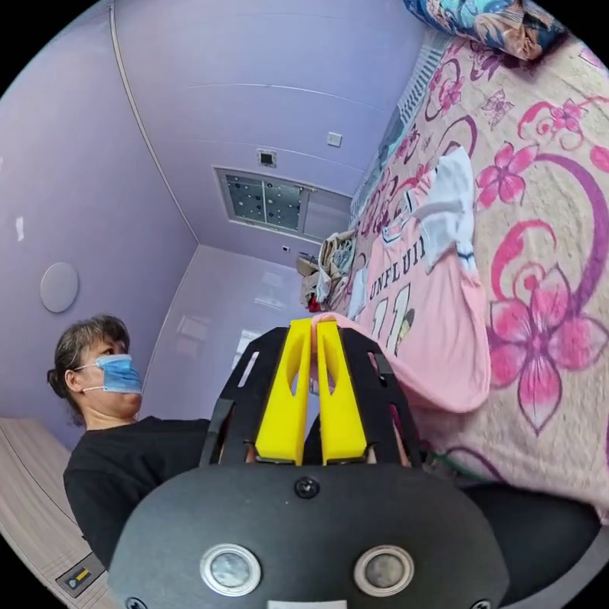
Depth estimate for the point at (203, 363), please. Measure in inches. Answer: 116.3 in
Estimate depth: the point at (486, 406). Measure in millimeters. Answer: 165 mm
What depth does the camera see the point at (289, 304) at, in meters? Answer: 3.521 m
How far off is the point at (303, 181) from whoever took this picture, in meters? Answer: 1.966 m
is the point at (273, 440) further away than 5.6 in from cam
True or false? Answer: false
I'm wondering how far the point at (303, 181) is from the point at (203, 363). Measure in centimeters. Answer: 274.3 cm
